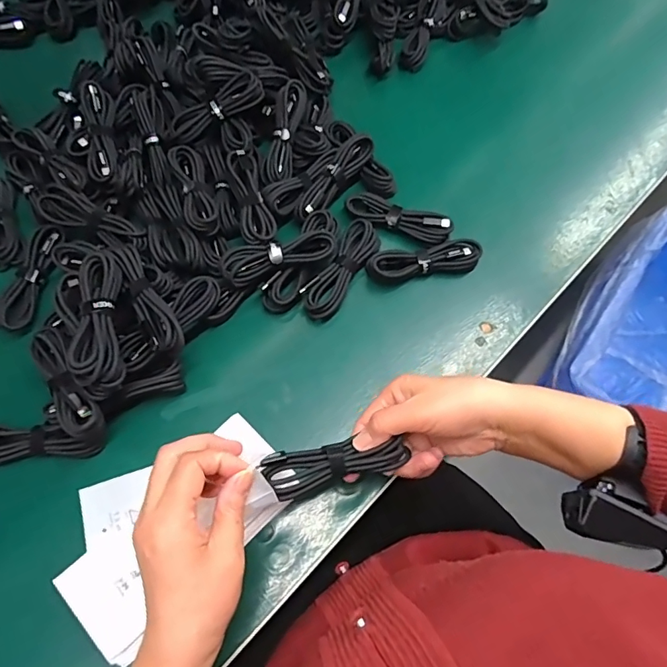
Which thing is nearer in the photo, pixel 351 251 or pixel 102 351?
pixel 102 351

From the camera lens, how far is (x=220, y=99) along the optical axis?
1.574 ft

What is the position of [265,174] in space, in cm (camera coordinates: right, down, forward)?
(-7.1, -16.5, 48.4)

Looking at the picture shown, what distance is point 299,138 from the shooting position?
0.494 meters

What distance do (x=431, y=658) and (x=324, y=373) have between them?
0.248 meters

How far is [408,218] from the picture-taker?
474 mm

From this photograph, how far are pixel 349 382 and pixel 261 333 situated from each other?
99 mm

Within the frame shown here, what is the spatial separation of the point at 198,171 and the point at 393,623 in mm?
424

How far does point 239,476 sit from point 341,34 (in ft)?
1.769

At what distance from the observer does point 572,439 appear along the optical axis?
1.063ft

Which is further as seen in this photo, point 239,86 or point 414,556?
point 239,86

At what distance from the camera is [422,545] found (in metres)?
0.362

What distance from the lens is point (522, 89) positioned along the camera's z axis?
1.012m

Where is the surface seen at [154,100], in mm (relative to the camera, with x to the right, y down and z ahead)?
(-189, -247, 493)

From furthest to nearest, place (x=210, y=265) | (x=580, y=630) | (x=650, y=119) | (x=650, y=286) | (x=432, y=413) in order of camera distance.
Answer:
(x=650, y=286), (x=650, y=119), (x=210, y=265), (x=432, y=413), (x=580, y=630)

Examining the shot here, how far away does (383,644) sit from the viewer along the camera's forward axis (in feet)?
0.745

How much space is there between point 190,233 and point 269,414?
18.8 cm

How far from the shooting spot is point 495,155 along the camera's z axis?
1.160m

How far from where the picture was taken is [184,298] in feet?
1.345

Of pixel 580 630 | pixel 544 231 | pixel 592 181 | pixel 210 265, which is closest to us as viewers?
pixel 580 630

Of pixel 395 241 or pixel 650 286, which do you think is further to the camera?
pixel 650 286

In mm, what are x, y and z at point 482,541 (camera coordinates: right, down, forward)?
(115, 162, 362)

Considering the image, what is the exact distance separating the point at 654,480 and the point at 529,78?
94.9 centimetres
